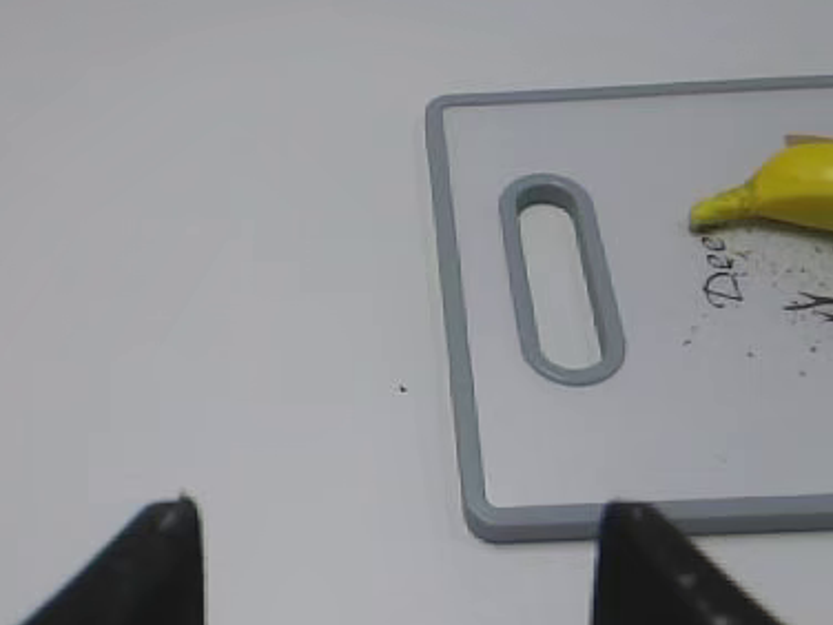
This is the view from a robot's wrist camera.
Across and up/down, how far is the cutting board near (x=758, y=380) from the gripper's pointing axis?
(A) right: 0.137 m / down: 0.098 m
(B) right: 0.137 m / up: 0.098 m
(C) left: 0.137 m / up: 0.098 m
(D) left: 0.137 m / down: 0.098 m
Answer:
(A) right: 0.137 m / down: 0.098 m
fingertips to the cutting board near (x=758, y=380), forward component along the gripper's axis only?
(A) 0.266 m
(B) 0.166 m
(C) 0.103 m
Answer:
(A) 0.266 m
